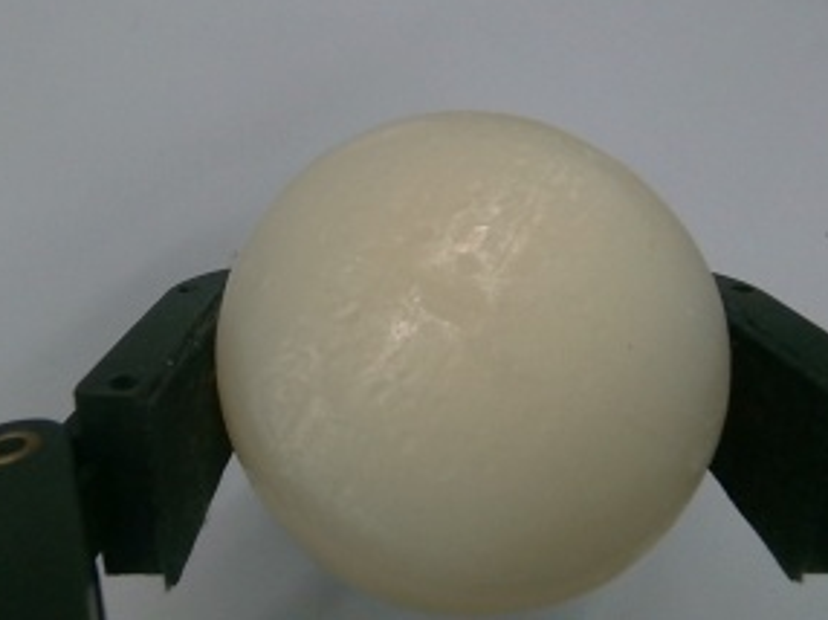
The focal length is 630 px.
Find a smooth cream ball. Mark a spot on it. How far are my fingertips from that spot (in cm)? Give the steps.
Where the fingertips would meet: at (444, 314), depth ≈ 11.4 cm
Smooth cream ball: at (473, 331), depth ≈ 6.7 cm
Ahead = object depth - fingertip depth = 6.7 - 11.4 = -4.7 cm
Right of the fingertips ≈ -0.1 cm
Down from the fingertips ≈ -0.1 cm
Distance = √(ahead² + right² + down²) = √((-4.7)² + (-0.1)² + (-0.1)²) = 4.7 cm
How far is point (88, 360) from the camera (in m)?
0.155
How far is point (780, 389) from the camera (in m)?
0.073
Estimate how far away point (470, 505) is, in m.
0.064
